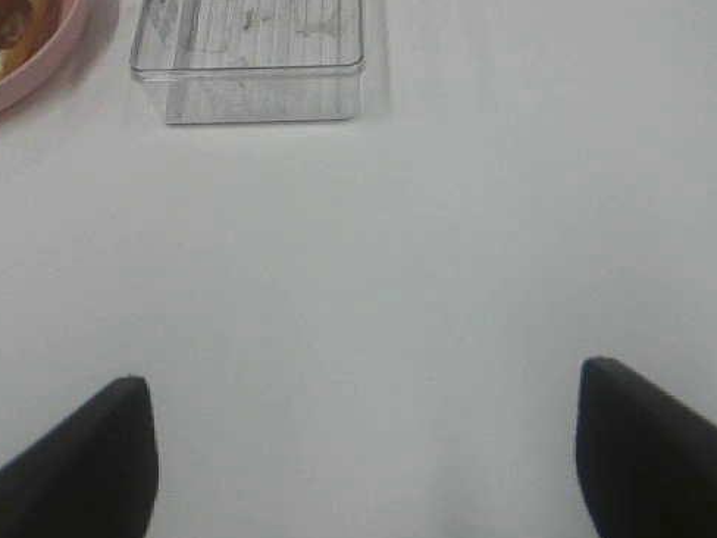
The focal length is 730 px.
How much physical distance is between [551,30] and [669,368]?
9.39 inches

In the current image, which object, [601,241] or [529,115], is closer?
[601,241]

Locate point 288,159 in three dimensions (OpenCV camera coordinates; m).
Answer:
(-0.042, -0.065, 0.433)

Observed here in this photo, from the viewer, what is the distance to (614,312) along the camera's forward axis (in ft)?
1.242

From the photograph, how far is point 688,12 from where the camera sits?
0.486 metres

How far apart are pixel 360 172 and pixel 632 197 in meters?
0.154

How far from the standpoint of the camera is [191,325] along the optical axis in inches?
14.96

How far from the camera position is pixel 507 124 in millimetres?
442

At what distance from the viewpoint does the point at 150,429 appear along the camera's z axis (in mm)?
119

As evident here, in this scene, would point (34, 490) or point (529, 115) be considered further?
point (529, 115)

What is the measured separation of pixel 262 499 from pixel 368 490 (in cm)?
4.7

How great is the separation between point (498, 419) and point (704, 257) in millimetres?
146

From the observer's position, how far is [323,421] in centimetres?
35.3

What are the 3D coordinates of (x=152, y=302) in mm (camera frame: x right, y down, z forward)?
(-109, 17, 388)

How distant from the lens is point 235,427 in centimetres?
35.3

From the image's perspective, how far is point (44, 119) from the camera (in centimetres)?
45.3

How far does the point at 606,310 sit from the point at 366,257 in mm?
126

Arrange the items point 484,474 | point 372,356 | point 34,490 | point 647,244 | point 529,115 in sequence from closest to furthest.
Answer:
point 34,490
point 484,474
point 372,356
point 647,244
point 529,115

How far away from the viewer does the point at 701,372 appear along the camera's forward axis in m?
0.362

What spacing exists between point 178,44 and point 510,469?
33.5 cm

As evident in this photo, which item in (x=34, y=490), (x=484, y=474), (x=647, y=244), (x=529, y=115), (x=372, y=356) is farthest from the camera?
(x=529, y=115)

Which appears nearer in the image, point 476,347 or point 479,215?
point 476,347

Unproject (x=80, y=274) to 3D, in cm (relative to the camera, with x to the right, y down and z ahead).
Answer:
(-15.0, 0.3, 39.8)
